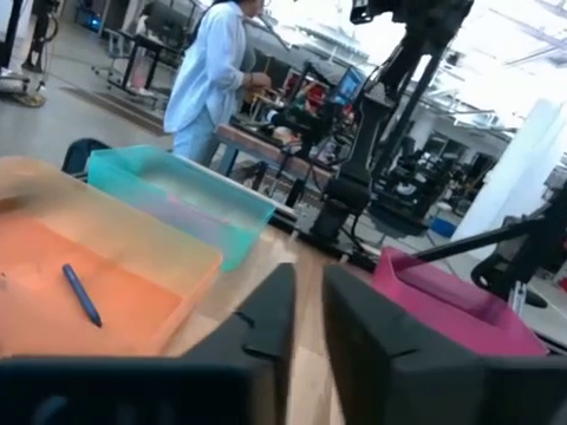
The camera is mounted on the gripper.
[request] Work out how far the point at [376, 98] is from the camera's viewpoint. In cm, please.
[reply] roughly 69.0 cm
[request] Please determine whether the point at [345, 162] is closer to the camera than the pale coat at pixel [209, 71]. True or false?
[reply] true
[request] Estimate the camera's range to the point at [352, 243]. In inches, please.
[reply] roughly 31.3 in
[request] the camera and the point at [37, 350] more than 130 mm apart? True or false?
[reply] true
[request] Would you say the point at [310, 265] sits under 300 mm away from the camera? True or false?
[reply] false
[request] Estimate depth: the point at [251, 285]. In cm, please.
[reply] roughly 51.5 cm
